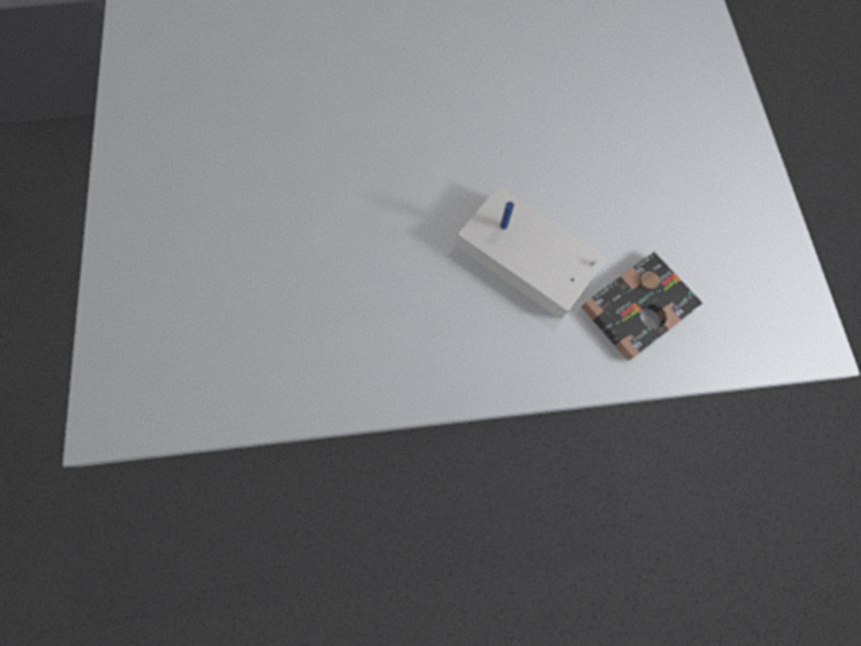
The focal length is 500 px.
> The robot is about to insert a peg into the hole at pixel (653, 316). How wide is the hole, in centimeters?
3
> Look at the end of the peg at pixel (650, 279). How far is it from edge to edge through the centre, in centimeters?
2
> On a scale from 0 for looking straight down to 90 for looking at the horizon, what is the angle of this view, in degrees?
17
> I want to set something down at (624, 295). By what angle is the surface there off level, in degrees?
0
